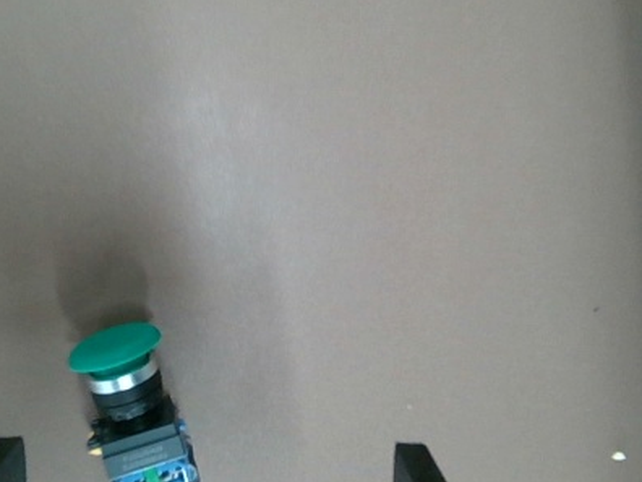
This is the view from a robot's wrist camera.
Query: For this photo, is pixel (603, 301) or pixel (195, 434) closer to the camera?
Result: Pixel (195, 434)
Query: Which is further off, pixel (419, 288) or pixel (80, 86)?
Result: Pixel (419, 288)
Query: how far pixel (136, 286) from pixel (195, 434)
A rough figure will do. Say it as you would aloud.
Result: Seventy-four millimetres
Query: In this image, which is closer: pixel (401, 314) or pixel (130, 442)?
Result: Pixel (130, 442)
Query: distance camera pixel (136, 286)
A rough figure will do. Say it as you would aloud.
Result: Two hundred seventy millimetres
Query: How long would a straight line from pixel (603, 301) to pixel (401, 314) be? A rough figure will do. Say it as you would aloud.
Result: One hundred eleven millimetres
